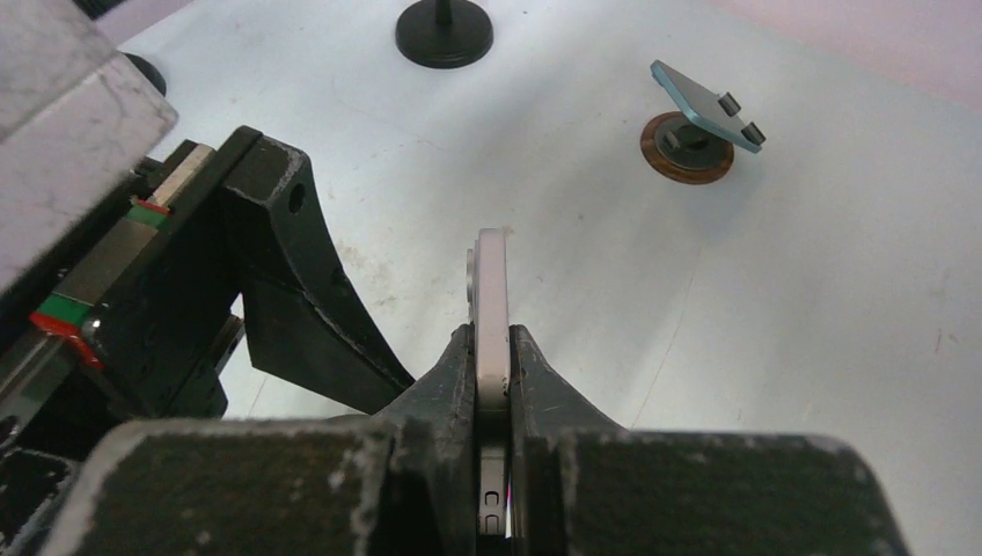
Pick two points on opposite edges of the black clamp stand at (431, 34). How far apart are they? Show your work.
Physical span ≈ 10.9 cm
Edges: (396, 34), (492, 34)
Span in pixels = 492 - 396 = 96 px
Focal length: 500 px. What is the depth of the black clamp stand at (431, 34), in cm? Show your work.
Distance = focal length × physical span / span in pixels = 500 × 10.9 / 96 = 56.8 cm
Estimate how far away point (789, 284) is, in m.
0.436
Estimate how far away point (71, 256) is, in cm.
9.3
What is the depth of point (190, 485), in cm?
3.2
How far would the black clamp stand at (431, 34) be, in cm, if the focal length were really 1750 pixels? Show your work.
Distance = focal length × physical span / span in pixels = 1750 × 10.9 / 96 = 198.7 cm
